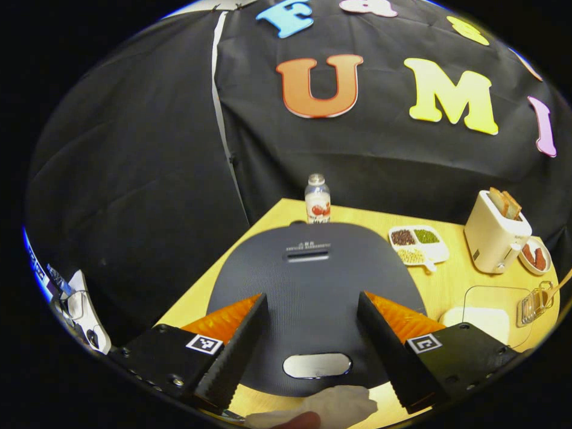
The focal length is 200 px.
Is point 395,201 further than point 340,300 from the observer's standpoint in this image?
Yes

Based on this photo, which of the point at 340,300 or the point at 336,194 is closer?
the point at 340,300

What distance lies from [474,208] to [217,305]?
22.29 inches

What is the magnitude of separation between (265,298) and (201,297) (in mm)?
316

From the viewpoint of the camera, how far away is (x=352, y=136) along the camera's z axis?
523 millimetres

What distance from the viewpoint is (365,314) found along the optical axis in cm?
11.4

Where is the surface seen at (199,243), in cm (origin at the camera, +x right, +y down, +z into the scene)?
(-41.2, 15.1, 83.6)

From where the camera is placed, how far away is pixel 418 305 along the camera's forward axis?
12.0 cm

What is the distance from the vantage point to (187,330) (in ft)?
0.271

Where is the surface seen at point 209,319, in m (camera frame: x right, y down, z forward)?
(-0.053, 0.076, 0.102)

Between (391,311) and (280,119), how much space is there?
70.5 centimetres

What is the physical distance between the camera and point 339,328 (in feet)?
0.411

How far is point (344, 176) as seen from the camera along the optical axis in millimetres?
591

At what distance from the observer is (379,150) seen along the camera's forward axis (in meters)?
0.502

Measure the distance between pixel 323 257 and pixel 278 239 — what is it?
0.216 ft

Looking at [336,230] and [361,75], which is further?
[361,75]

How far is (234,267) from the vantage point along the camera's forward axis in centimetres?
20.6

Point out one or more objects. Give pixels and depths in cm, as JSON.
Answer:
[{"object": "rice cooker", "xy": [314, 299], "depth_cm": 15.6}]
